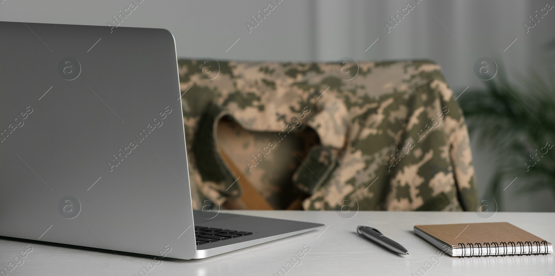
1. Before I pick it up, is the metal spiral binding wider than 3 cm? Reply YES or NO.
NO
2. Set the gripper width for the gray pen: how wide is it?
1.1 cm
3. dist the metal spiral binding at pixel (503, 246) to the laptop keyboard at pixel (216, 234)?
27.3 cm
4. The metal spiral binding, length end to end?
7.8 cm
